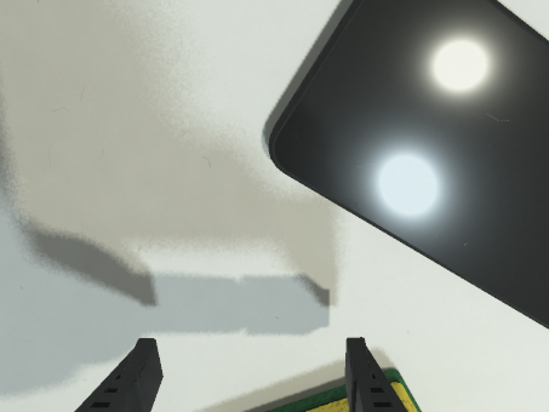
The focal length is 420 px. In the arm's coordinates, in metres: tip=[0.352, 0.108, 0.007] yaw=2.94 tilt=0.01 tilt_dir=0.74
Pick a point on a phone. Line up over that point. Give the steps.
Phone: pixel (487, 155)
Going straight down, the gripper lands at: (258, 308)
Gap right in the picture ≈ 0.077 m
Gap up in the picture ≈ 0.068 m
Picture right, in the arm's axes = (cos(yaw), sin(yaw)) = (cos(2.94), sin(2.94)) = (-0.980, 0.200)
Picture up, in the arm's axes = (-sin(yaw), cos(yaw)) = (-0.200, -0.980)
Move = gap right × picture right + gap up × picture up = 0.077 × (-0.980, 0.200) + 0.068 × (-0.200, -0.980) = (-0.089, -0.051) m
New position = tip + move = (0.352, 0.108) + (-0.089, -0.051) = (0.263, 0.057) m
Length of the move = √((-0.089)² + (-0.051)²) = 0.103 m
Lined up already (within 0.02 m)? 0.103 ≥ 0.02, so no
